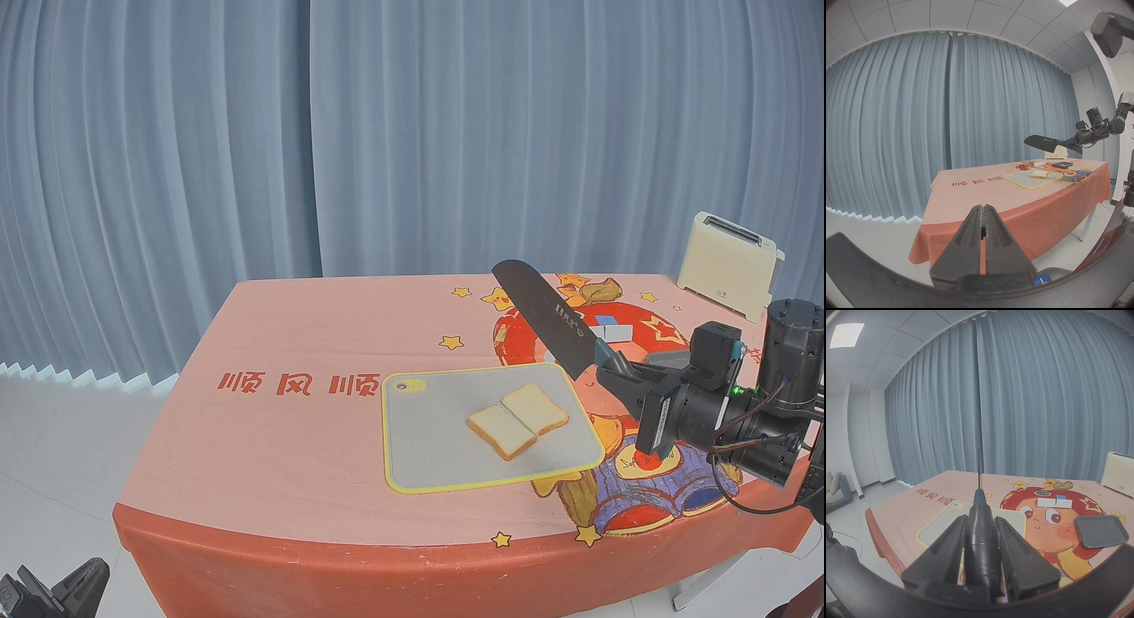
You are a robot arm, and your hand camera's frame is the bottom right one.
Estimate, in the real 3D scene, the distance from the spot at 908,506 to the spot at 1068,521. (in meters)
around 0.544m

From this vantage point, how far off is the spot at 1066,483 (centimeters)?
around 40.6cm

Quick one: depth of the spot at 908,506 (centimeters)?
around 34.6cm

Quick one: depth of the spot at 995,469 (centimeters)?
around 115.4cm

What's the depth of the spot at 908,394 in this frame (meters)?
around 1.519m

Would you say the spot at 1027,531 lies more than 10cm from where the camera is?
yep

